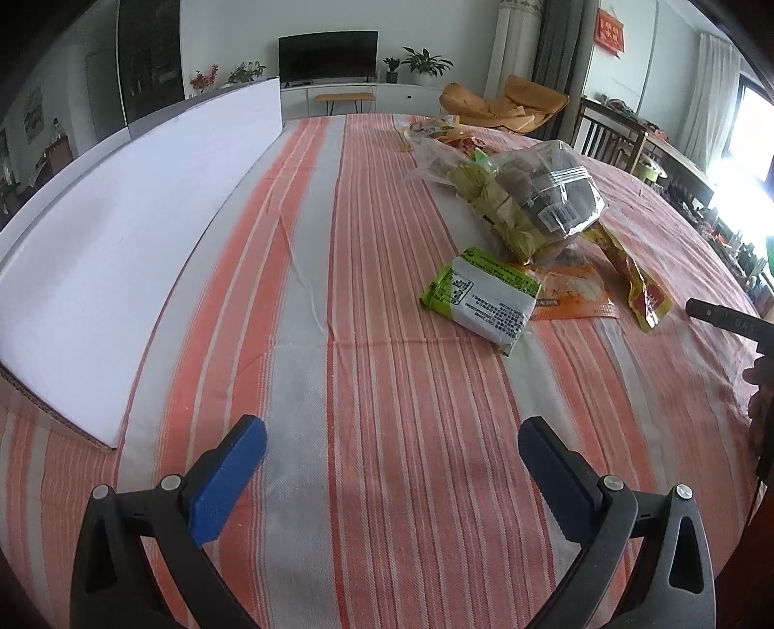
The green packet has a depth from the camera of 5.8 in.
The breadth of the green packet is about 2.0 in.
